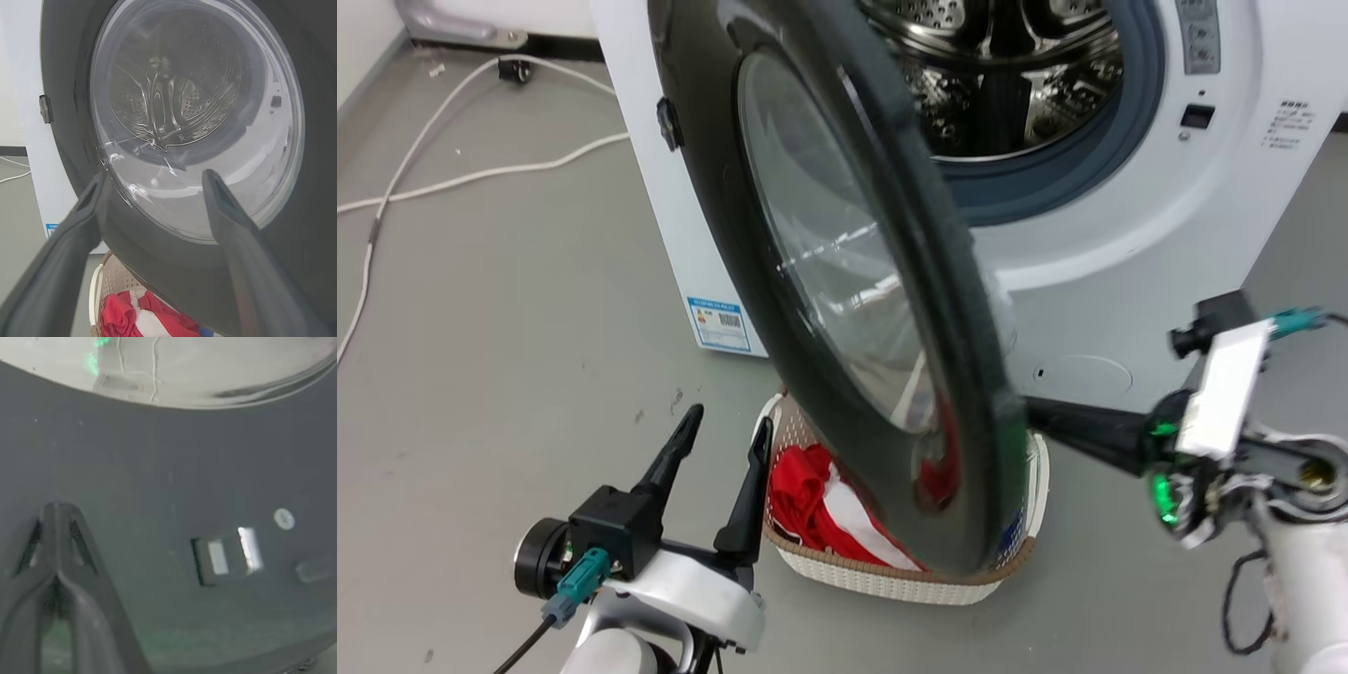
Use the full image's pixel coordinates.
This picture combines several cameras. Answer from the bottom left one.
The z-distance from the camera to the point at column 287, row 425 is 20.5 centimeters.
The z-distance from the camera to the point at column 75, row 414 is 15.3 centimeters.
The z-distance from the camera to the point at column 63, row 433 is 14.7 centimeters.
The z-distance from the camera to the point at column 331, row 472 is 20.5 centimeters.
